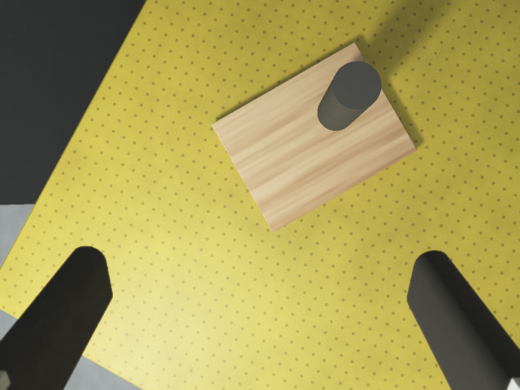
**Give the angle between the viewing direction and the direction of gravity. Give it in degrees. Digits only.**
1

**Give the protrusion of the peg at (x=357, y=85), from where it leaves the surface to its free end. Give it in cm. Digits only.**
6.8

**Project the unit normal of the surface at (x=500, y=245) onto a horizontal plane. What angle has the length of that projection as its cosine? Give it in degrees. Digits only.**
90

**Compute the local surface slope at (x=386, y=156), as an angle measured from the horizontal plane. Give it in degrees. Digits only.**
0

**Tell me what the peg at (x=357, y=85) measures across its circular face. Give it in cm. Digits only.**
2.8

